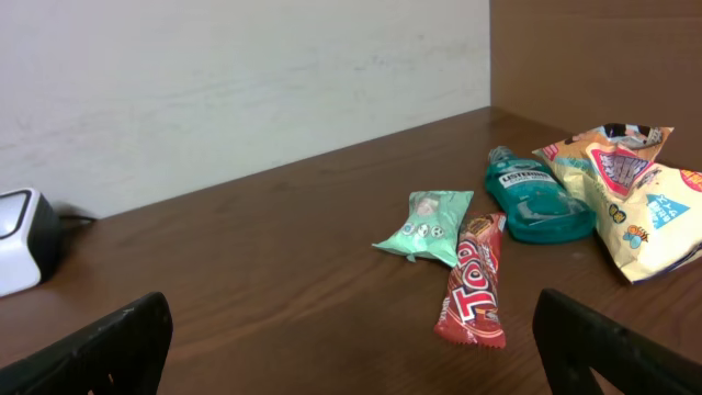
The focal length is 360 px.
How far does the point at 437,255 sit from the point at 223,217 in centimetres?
31.2

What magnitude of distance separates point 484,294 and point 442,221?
9.3cm

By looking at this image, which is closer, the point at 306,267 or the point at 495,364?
the point at 495,364

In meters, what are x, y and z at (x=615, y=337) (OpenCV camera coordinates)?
(0.051, 0.027, 0.067)

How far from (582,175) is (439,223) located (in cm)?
16.3

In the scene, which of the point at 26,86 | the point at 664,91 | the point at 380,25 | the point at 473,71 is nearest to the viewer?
the point at 664,91

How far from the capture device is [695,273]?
0.956 feet

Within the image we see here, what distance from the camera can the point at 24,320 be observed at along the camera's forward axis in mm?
388

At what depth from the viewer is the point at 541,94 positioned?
1.945 feet

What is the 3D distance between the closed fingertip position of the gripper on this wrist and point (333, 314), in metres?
0.24

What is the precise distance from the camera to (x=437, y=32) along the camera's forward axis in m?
0.62

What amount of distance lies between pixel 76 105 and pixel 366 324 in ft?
1.64

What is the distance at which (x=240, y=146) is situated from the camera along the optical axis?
1.946 feet

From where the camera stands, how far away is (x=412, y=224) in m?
0.36

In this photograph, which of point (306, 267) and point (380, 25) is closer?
point (306, 267)

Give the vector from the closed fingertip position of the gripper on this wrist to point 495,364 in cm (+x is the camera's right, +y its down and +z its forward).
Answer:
(10.6, 8.6, 15.9)

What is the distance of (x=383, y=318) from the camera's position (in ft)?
1.01

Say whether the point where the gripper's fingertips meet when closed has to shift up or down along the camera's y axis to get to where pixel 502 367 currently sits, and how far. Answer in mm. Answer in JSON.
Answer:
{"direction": "down", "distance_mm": 87}

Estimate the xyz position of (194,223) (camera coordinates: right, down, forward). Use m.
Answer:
(-0.219, 0.039, 0.508)

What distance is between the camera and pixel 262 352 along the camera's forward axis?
29.8cm

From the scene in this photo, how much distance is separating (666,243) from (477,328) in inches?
6.46

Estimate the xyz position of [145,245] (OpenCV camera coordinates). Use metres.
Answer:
(-0.275, 0.067, 0.481)

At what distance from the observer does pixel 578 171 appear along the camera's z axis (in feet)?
1.24

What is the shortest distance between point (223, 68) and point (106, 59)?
0.499 feet

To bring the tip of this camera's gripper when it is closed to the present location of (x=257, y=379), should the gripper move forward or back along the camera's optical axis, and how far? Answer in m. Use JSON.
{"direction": "forward", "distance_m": 0.183}

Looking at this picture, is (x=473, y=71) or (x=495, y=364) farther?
(x=473, y=71)

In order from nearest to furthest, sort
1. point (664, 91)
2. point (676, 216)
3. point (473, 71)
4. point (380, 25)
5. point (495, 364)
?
1. point (495, 364)
2. point (676, 216)
3. point (664, 91)
4. point (380, 25)
5. point (473, 71)
